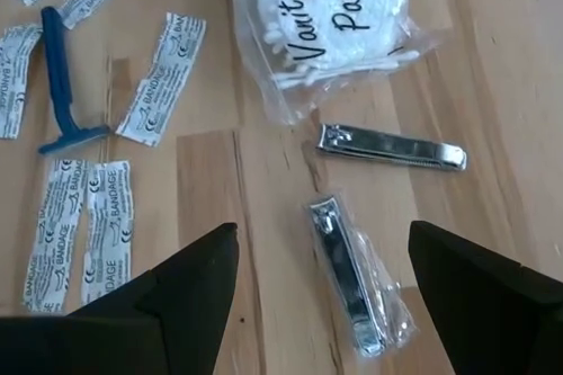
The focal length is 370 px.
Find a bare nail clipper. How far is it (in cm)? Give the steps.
Position in the image: (392, 148)
Edge pixels: (319, 136), (466, 159)
Apparent size = √((466 − 319)² + (159 − 136)²) = 149 px
True size ≈ 7.8 cm
Distance = focal length × true size / apparent size = 370 × 7.8 / 149 = 19.4 cm
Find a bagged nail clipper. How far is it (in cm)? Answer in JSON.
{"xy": [355, 279], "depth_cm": 17.9}
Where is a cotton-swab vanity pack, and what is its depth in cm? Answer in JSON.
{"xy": [322, 26], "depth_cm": 19.3}
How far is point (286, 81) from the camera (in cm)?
20.6
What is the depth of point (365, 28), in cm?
19.2
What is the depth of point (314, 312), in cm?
18.4
